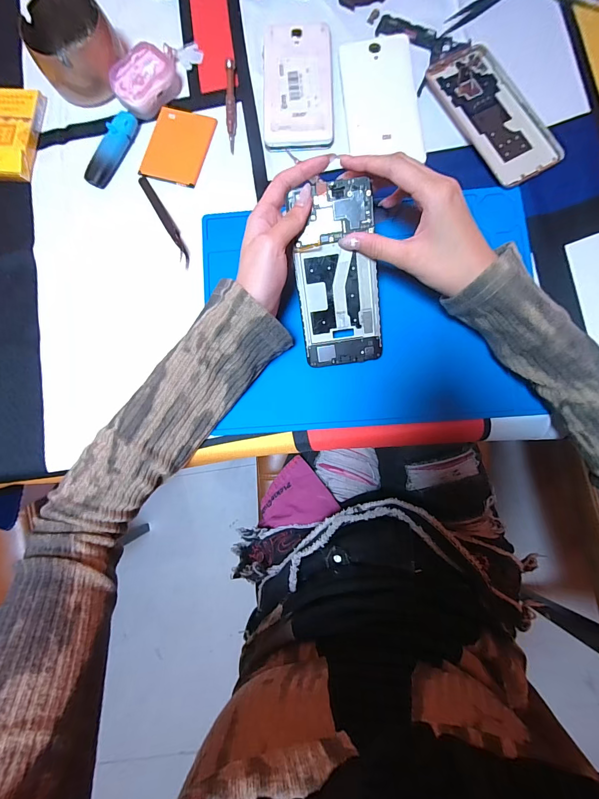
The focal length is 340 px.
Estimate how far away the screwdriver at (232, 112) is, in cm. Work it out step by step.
Edge pixels: (229, 59), (232, 154)
True size parallel to the image plane ≈ 10.2 cm
Size in pixels = √((232 - 229)² + (154 - 59)²) = 95 px
Distance = focal length · true size / size in pixels = 340 · 10.2 / 95 = 36.5 cm
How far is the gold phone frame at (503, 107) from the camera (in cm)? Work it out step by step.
Edge pixels: (446, 54), (537, 175)
True size parallel to the image plane ≈ 15.4 cm
Size in pixels = √((537 - 446)² + (175 - 54)²) = 151 px
Distance = focal length · true size / size in pixels = 340 · 15.4 / 151 = 34.7 cm
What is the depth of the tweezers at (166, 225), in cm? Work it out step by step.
Edge pixels: (141, 175), (189, 261)
True size parallel to the image plane ≈ 10.2 cm
Size in pixels = √((189 - 141)² + (261 - 175)²) = 98 px
Distance = focal length · true size / size in pixels = 340 · 10.2 / 98 = 35.4 cm
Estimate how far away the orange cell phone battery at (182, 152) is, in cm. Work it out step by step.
Edge pixels: (190, 112), (166, 182)
True size parallel to the image plane ≈ 7.9 cm
Size in pixels = √((190 - 166)² + (182 - 112)²) = 74 px
Distance = focal length · true size / size in pixels = 340 · 7.9 / 74 = 36.3 cm
